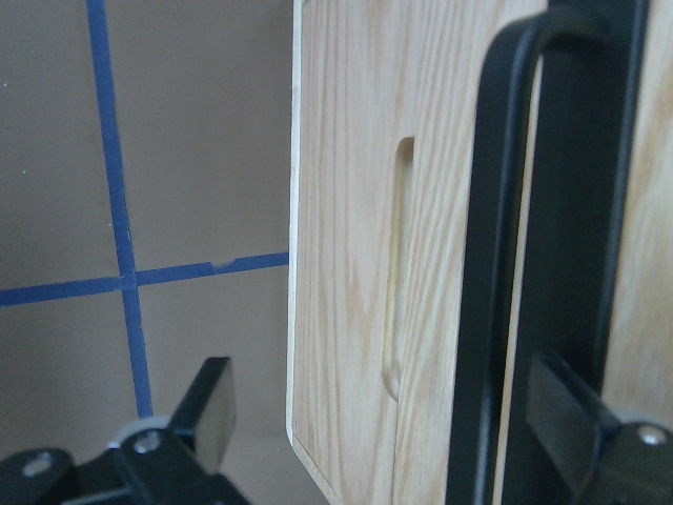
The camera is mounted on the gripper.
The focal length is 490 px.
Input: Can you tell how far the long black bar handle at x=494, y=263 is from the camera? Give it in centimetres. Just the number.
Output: 12.8
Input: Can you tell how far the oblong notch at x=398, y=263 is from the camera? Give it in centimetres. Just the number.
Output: 23.2
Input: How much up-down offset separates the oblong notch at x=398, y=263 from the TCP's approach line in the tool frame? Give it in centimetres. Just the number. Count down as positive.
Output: -1.7
